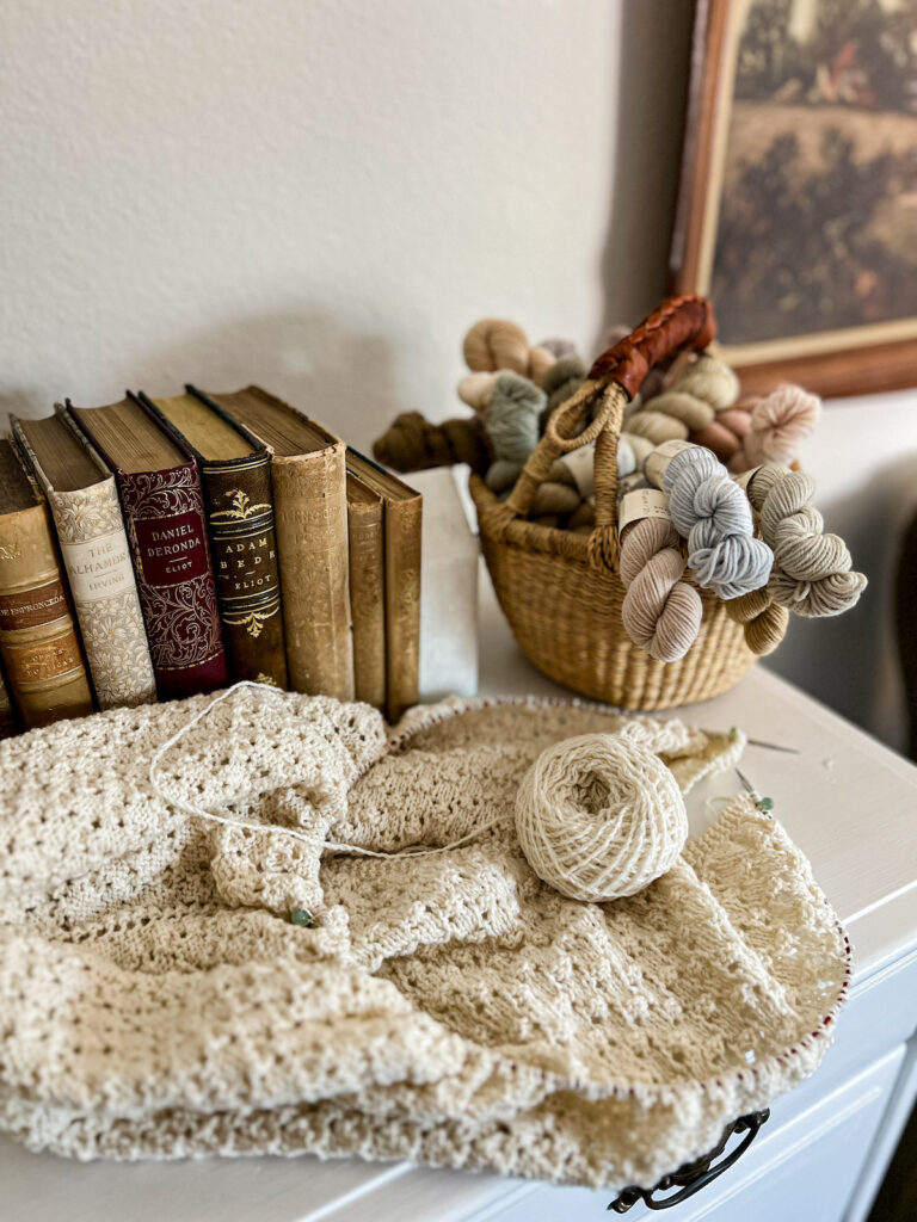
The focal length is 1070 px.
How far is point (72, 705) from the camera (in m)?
0.620
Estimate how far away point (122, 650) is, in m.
0.616
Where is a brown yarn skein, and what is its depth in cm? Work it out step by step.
Location: (434, 444)
Opposite edges: (373, 443), (490, 446)
Span in pixels = √((490 - 373)² + (446 - 443)²) = 117 px
Actual span ≈ 8.6 cm
Distance from the camera = focal length · actual span / span in pixels = 1070 · 8.6 / 117 = 78.6 cm
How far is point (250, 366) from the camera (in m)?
0.820
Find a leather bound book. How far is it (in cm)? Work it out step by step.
Location: (307, 538)
Opposite edges: (277, 399), (339, 699)
Span in pixels = √((339 - 277)² + (699 - 399)²) = 306 px
Actual span ≈ 18.8 cm
Distance from the camera = focal length · actual span / span in pixels = 1070 · 18.8 / 306 = 65.7 cm
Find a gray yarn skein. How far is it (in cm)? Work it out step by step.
Location: (715, 524)
Opposite edges: (682, 450), (746, 593)
Span in pixels = √((746 - 682)² + (593 - 450)²) = 157 px
Actual span ≈ 8.5 cm
Distance from the camera = focal length · actual span / span in pixels = 1070 · 8.5 / 157 = 57.9 cm
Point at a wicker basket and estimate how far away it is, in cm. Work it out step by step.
Location: (584, 567)
Opposite edges: (599, 358), (603, 699)
Span in pixels = √((603 - 599)² + (699 - 358)²) = 341 px
Actual span ≈ 23.0 cm
Distance from the camera = focal length · actual span / span in pixels = 1070 · 23.0 / 341 = 72.2 cm
